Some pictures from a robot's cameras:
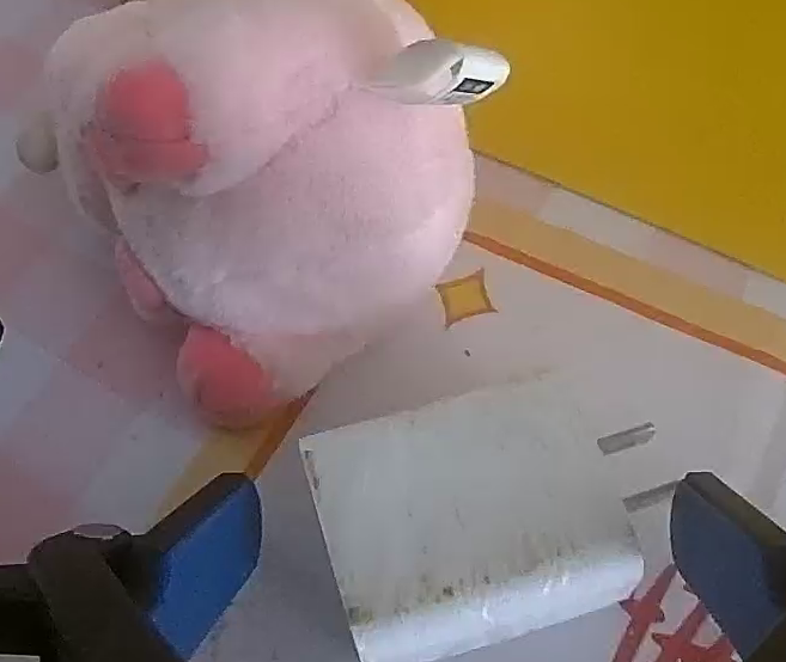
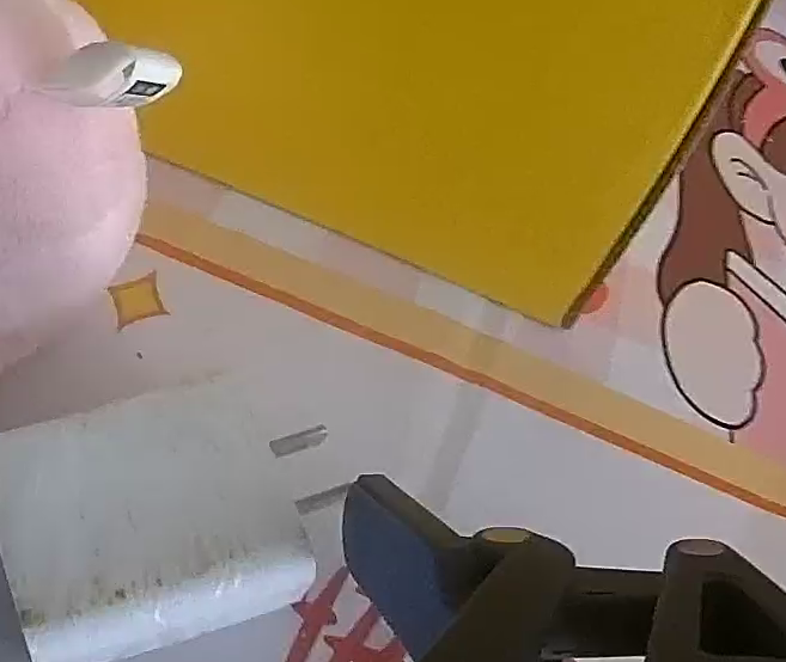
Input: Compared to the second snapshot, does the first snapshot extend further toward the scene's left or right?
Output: left
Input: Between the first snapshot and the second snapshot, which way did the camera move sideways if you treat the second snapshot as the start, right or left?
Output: left
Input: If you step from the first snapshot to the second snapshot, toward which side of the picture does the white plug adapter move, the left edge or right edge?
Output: left edge
